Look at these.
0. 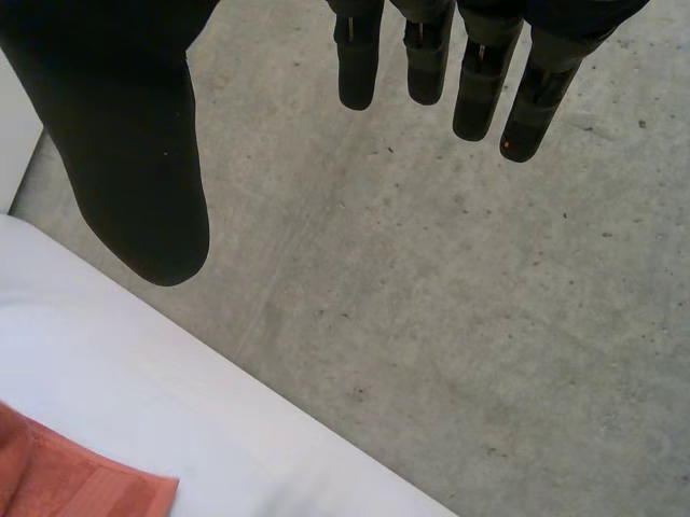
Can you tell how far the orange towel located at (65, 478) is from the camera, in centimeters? 34.6 centimeters
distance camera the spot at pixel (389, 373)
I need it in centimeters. 63.8 centimeters
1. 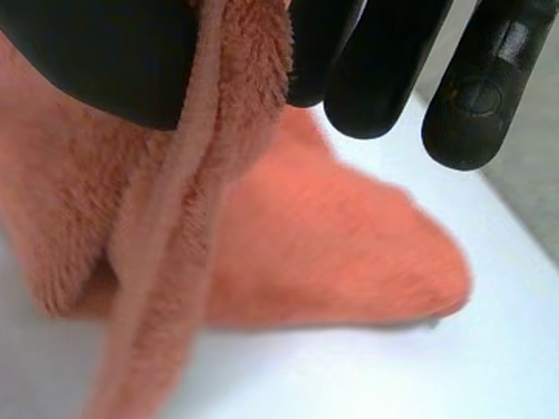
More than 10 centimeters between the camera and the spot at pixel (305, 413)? Yep
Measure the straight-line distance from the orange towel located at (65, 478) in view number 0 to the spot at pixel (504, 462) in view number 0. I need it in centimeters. 52.8 centimeters
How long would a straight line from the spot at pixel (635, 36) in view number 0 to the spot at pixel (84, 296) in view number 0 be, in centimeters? 88.6 centimeters
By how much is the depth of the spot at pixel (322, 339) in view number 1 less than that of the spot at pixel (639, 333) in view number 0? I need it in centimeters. 24.1 centimeters
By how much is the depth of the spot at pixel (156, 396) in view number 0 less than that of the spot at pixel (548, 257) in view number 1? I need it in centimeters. 9.6 centimeters
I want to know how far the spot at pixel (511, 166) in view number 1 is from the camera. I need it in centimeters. 62.9 centimeters
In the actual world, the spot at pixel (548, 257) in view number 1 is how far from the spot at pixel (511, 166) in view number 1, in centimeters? 9.8 centimeters
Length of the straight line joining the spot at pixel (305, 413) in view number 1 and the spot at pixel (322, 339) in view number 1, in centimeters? 4.6 centimeters
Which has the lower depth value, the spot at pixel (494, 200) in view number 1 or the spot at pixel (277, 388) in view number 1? The spot at pixel (277, 388) in view number 1
